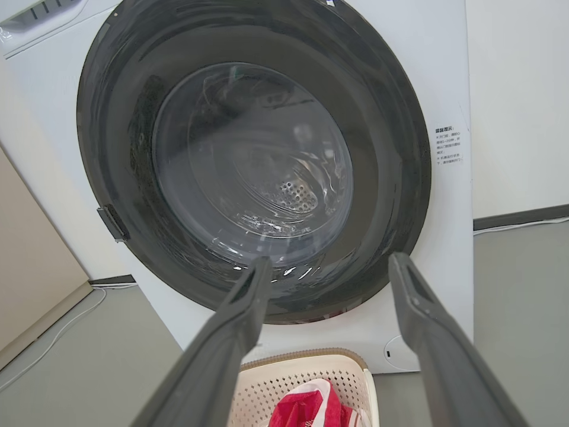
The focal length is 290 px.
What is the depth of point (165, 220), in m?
0.504
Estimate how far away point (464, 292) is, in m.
0.480
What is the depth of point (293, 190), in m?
0.476
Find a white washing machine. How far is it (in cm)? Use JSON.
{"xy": [256, 122], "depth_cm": 42.4}
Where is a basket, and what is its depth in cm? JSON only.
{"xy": [272, 375], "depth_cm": 58.3}
